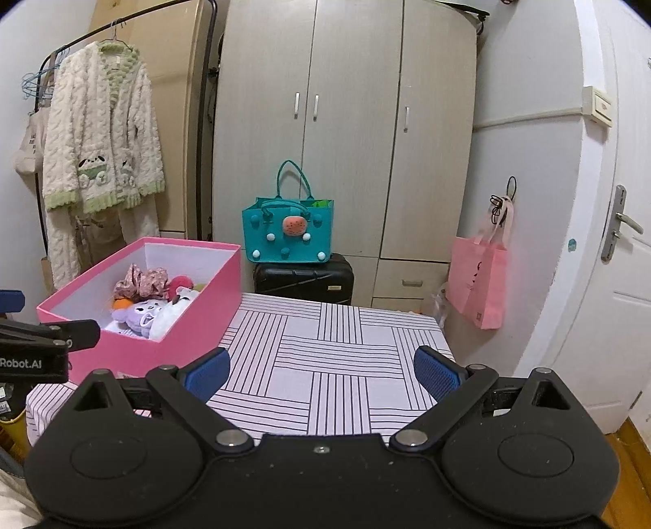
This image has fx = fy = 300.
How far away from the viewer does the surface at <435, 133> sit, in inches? The camera is 42 inches from the surface at <435, 133>.
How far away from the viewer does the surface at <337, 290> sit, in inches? The camera is 43 inches from the surface at <337, 290>.
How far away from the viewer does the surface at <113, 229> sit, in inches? The camera is 48 inches from the surface at <113, 229>.
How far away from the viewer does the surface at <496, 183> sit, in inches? The camera is 38 inches from the surface at <496, 183>.
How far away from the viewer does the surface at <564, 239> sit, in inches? The camera is 23 inches from the surface at <564, 239>.
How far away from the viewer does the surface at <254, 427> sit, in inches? The camera is 12 inches from the surface at <254, 427>.
